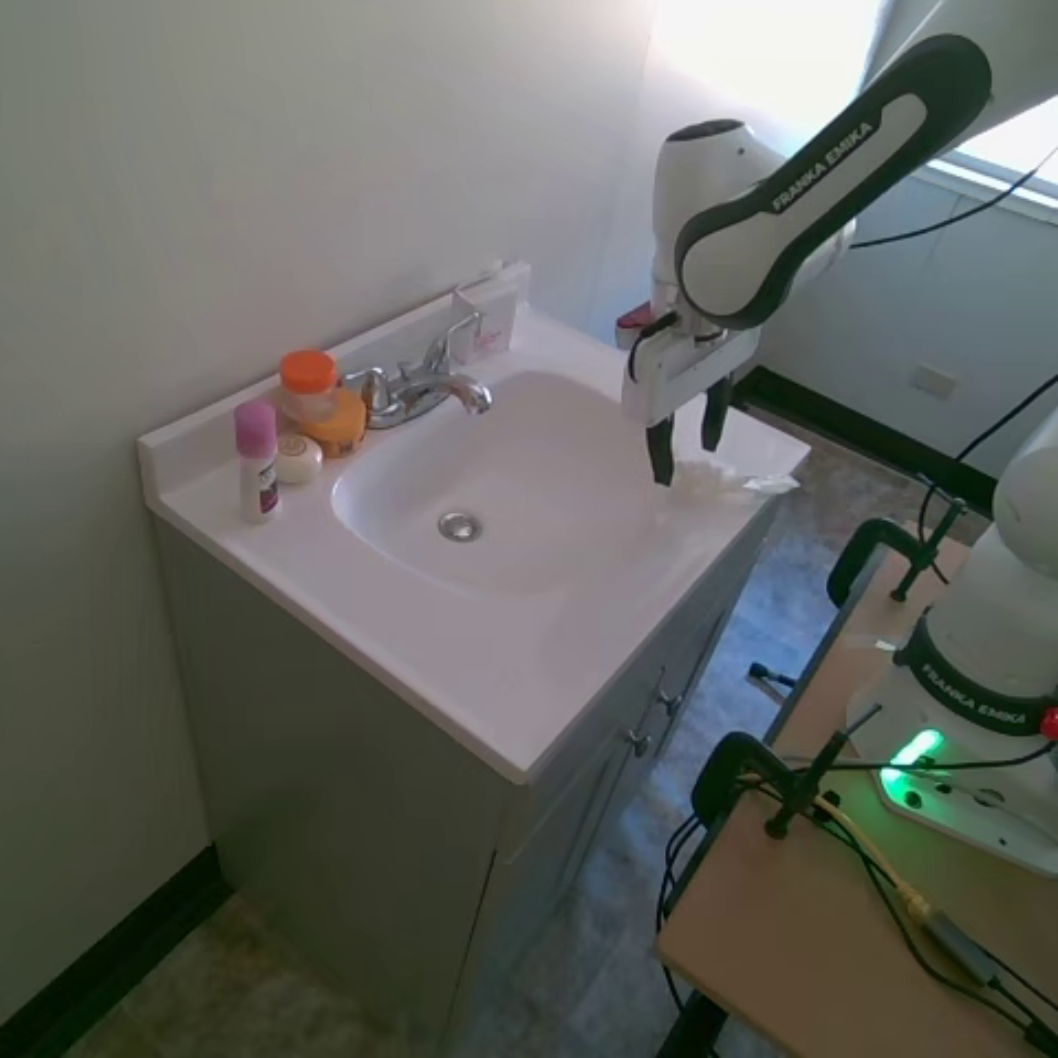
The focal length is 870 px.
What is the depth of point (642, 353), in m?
0.817
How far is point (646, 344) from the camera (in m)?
0.818
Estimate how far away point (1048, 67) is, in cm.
54.5
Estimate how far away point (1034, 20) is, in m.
0.532
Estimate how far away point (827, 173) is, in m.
0.611
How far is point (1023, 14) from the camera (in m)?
0.533
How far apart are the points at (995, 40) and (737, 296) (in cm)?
22.2
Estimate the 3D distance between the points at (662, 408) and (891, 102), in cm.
33.8
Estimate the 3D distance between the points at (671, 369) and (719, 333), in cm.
6.2
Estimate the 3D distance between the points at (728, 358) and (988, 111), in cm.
36.7
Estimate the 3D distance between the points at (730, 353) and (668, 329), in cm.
10.9
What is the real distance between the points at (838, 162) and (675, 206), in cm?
18.7
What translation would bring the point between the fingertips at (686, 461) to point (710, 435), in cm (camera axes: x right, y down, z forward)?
3.0, -3.1, 1.0
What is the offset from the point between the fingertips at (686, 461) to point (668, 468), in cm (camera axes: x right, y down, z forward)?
-2.9, 1.1, -4.7
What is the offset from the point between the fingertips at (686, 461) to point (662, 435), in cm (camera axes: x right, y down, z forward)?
-4.1, -2.2, -7.4
